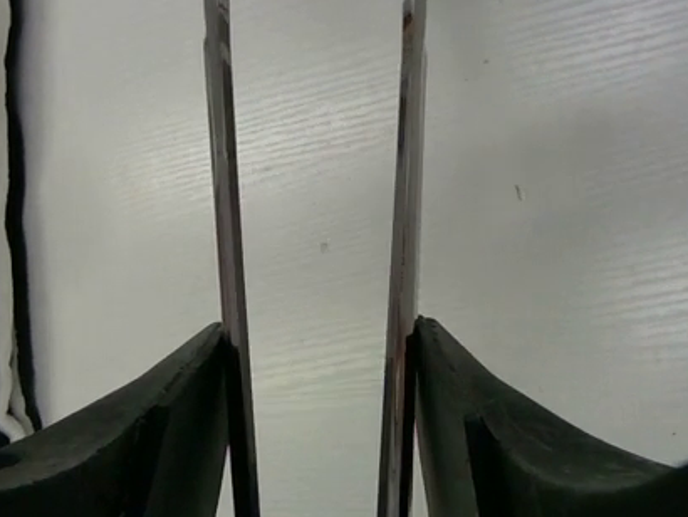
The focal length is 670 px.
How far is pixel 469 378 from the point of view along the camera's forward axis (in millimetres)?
104

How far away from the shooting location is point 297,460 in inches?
13.38

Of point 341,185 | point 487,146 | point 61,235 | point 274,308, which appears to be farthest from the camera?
point 61,235

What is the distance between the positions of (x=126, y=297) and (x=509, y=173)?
0.207 meters

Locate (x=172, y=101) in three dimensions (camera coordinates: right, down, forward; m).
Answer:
(-0.082, -0.075, 0.316)

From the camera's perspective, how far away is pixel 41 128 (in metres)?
0.344

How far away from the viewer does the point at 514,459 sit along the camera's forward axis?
7.2 centimetres

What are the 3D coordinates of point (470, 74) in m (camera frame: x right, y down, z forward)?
(0.052, -0.075, 0.268)

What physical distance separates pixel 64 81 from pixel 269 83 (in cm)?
11.4

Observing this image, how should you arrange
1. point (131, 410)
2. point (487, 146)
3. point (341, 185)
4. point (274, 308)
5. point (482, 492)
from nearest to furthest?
point (482, 492), point (131, 410), point (487, 146), point (341, 185), point (274, 308)

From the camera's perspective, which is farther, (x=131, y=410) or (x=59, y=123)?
(x=59, y=123)

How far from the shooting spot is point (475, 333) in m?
0.293

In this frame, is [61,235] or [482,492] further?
[61,235]

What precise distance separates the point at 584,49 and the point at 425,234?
0.098 metres

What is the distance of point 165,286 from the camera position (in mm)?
342

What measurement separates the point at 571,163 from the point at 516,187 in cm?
2.4

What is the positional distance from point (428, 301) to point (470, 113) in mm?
84

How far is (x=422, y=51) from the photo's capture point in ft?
0.881

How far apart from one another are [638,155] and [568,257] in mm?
49

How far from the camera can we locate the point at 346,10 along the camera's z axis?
0.914 feet

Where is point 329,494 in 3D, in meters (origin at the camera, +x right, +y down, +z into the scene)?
(-0.007, 0.119, 0.339)

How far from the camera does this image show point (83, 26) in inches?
12.70

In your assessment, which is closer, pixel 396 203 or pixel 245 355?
pixel 396 203
